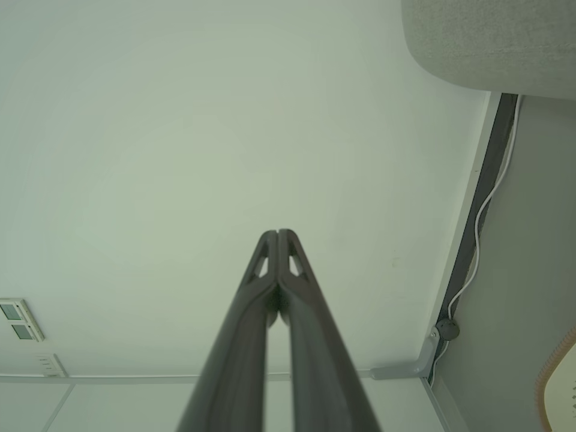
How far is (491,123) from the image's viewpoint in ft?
2.06

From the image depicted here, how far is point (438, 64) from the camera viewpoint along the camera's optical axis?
0.37 m

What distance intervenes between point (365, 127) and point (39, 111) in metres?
0.65

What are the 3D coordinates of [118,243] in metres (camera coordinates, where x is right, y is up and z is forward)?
(-0.409, -0.068, 0.690)

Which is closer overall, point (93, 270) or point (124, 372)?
point (93, 270)

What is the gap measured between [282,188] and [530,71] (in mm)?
475

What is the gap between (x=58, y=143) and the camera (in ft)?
1.86

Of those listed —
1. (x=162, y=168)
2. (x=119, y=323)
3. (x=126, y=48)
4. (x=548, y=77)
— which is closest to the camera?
(x=548, y=77)

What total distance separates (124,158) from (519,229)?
0.82 metres

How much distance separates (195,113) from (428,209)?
0.57 meters

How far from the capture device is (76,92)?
52.8 cm

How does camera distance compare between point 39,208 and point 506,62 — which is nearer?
point 506,62

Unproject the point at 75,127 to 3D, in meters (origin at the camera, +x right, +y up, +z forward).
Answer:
(-0.424, 0.177, 0.558)

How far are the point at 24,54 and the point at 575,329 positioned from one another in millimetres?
925

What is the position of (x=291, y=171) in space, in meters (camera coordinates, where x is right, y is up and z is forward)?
(0.007, 0.097, 0.646)

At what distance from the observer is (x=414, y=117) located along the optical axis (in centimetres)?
61.3

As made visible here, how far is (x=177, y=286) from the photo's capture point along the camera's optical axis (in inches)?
30.05

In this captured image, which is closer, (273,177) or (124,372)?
(273,177)

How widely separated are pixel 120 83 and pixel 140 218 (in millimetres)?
290

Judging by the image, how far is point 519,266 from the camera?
625 millimetres

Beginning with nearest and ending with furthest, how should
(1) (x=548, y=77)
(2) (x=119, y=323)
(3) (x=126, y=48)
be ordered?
1. (1) (x=548, y=77)
2. (3) (x=126, y=48)
3. (2) (x=119, y=323)

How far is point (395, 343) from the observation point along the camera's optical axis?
93.6cm

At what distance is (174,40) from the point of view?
1.624ft
